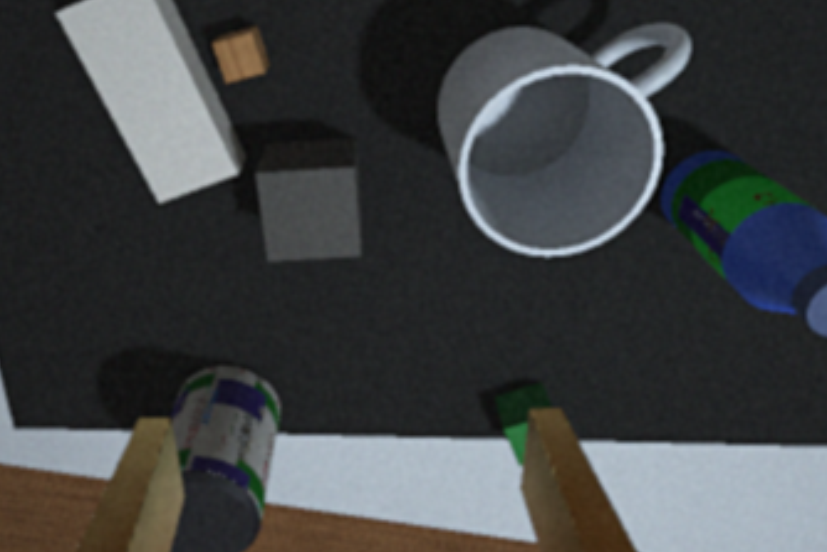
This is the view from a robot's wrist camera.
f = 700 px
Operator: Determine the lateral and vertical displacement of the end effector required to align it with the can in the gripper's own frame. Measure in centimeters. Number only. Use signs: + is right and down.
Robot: [-7.1, 19.6]
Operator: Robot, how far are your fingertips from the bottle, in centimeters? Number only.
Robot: 28.0
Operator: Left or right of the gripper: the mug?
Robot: right
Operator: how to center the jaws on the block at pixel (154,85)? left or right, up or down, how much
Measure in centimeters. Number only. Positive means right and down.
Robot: [-10.2, -0.9]
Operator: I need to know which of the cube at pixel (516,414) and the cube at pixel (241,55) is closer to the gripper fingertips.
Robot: cube at pixel (241,55)
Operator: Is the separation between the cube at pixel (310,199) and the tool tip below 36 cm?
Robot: yes
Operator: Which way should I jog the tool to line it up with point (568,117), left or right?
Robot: right
